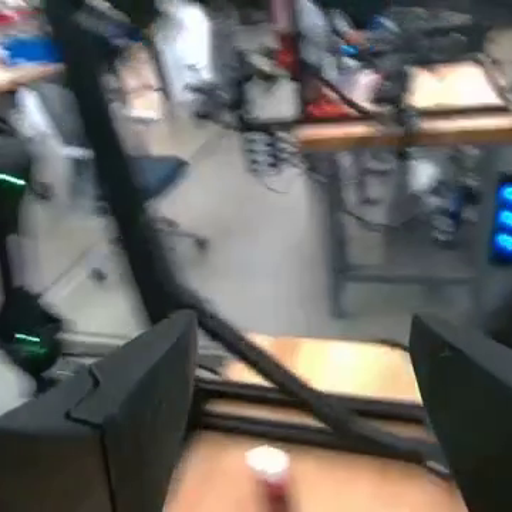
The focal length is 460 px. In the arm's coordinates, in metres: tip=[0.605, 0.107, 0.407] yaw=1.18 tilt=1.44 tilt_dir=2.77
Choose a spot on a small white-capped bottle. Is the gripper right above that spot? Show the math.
Small white-capped bottle: at (268, 467)
Where the gripper would land: below the picture
Offset right in the picture ≈ -0.059 m
Offset up in the picture ≈ 0.206 m
Picture right, in the arm's axes = (cos(yaw), sin(yaw)) = (cos(1.18), sin(1.18)) = (0.381, 0.925)
Picture up, in the arm's axes = (-sin(yaw), cos(yaw)) = (-0.925, 0.381)
Move = offset right * picture right + offset up * picture up = -0.059 * (0.381, 0.925) + 0.206 * (-0.925, 0.381) = (-0.213, 0.024) m
New position = tip + move = (0.605, 0.107) + (-0.213, 0.024) = (0.392, 0.131) m
Length of the move = sqrt((-0.213)^2 + 0.024^2) = 0.214 m
Lined up (within 0.02 m)? 0.214 >= 0.02, so no
